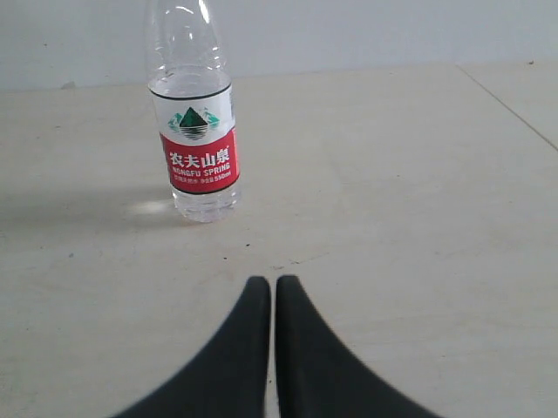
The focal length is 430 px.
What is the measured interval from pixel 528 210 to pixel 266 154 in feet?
0.860

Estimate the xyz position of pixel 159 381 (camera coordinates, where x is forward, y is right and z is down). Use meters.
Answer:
(0.271, -0.073, 0.120)

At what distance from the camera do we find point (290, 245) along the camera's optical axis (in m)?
0.364

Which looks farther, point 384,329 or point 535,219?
point 535,219

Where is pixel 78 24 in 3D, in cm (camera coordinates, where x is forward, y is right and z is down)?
(58.5, -26.8, -22.4)

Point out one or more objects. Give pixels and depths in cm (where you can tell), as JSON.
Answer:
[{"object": "water bottle", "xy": [194, 131]}, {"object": "pale table", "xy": [418, 218], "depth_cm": 38.8}]

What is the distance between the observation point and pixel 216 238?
0.373m

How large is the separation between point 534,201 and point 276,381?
0.379m

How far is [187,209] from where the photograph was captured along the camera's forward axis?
0.390 metres

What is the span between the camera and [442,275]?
13.10 inches

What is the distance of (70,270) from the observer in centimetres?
34.8

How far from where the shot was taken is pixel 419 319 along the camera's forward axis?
30.1cm

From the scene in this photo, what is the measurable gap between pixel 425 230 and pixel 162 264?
22.4 cm

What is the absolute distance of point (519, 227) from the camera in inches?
14.71

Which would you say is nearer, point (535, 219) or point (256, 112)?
point (535, 219)

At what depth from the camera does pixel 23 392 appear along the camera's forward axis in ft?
0.877

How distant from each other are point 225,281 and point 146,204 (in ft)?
0.430

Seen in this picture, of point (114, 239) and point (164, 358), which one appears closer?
point (164, 358)
